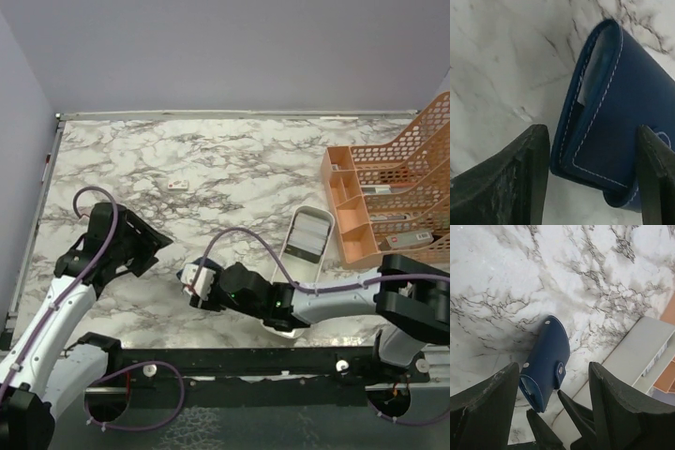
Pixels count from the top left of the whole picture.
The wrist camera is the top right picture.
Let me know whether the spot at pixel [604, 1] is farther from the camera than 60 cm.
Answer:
No
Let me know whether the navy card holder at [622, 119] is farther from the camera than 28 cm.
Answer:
No
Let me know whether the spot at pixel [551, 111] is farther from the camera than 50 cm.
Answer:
No
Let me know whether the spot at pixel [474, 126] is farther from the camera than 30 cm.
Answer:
No
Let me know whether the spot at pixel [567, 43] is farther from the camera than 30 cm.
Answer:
No
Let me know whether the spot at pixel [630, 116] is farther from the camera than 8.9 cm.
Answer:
Yes
